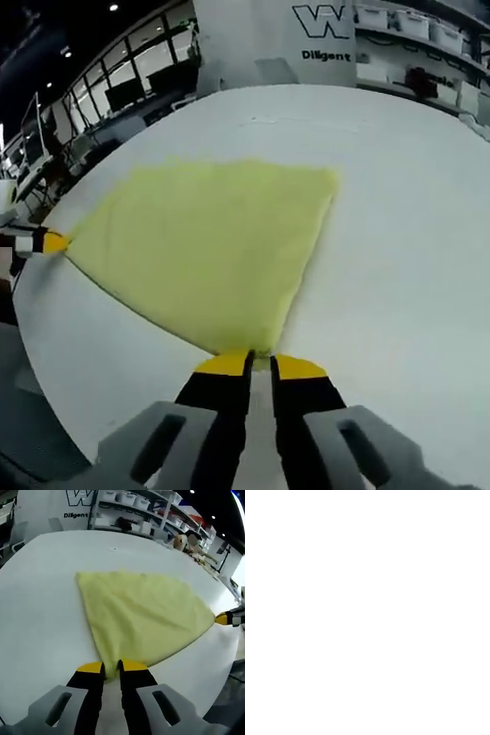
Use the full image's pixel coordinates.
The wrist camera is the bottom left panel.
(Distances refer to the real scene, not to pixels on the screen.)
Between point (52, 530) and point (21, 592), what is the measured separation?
1598 mm

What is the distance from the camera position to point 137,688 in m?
0.062

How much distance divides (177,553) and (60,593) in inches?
47.56

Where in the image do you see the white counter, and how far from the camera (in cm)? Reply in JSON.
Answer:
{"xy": [33, 607], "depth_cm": 14.0}

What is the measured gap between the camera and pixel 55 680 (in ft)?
0.292

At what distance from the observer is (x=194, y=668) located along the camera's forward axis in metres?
0.142

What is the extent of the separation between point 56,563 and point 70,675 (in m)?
0.282

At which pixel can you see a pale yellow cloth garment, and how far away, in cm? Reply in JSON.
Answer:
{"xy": [142, 615], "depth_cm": 18.2}

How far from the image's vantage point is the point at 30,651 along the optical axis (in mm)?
98

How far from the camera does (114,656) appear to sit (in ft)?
0.399

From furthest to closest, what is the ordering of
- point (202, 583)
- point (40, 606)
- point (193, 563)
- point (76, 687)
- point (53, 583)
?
1. point (193, 563)
2. point (202, 583)
3. point (53, 583)
4. point (40, 606)
5. point (76, 687)

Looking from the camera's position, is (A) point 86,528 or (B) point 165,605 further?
(A) point 86,528

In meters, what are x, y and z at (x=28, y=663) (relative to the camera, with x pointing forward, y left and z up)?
(0.087, 0.119, -0.066)

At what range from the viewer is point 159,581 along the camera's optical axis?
29.0cm

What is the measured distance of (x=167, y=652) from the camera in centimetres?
14.5

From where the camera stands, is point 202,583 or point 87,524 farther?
point 87,524

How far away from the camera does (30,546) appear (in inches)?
12.88

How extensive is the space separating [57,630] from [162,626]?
16.4 cm

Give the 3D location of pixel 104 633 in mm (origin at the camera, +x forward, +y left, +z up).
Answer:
(141, 23, -28)
